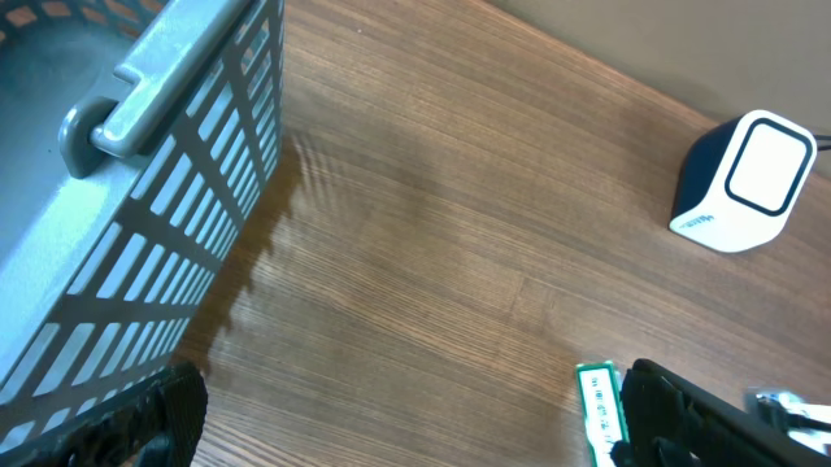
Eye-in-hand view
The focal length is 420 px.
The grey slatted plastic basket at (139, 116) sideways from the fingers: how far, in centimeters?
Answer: Lining my fingers up with the grey slatted plastic basket at (139, 116) takes a sideways move of 6.9 centimeters left.
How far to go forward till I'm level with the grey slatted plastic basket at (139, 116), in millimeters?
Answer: The axial distance from the jaws to the grey slatted plastic basket at (139, 116) is 37 millimeters.
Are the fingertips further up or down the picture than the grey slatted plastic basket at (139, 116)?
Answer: The fingertips are further down in the picture.
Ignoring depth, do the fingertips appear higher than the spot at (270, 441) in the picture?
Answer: Yes.
